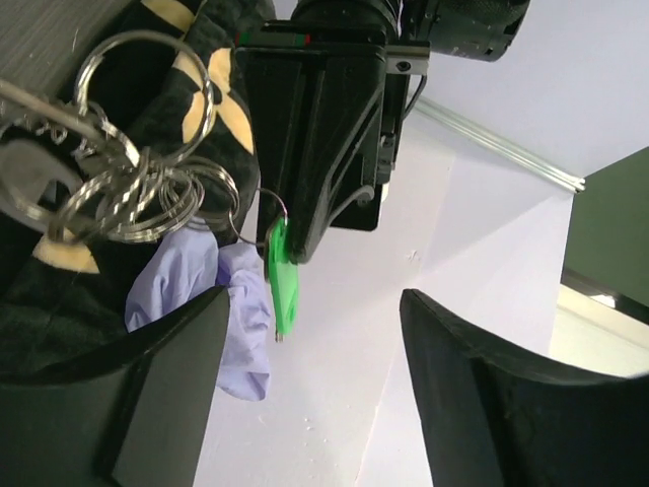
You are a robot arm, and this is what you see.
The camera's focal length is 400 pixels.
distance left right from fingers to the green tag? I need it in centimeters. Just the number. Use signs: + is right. -1.0
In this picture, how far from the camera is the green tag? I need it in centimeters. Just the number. 13.0
